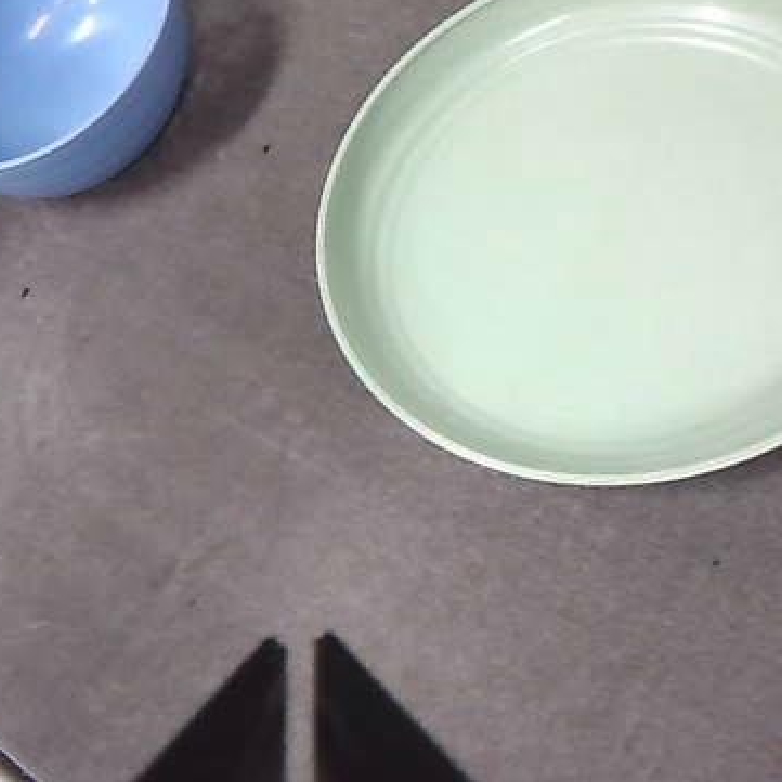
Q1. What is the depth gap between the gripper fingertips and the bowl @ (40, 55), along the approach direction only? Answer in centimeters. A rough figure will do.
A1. 40cm

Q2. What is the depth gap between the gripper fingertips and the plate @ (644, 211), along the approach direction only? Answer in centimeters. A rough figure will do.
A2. 24cm

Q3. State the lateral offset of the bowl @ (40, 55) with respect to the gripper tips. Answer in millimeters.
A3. 122mm to the left

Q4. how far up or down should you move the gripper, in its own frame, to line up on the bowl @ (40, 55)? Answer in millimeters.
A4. 72mm up

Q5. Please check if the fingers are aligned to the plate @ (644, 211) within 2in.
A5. no

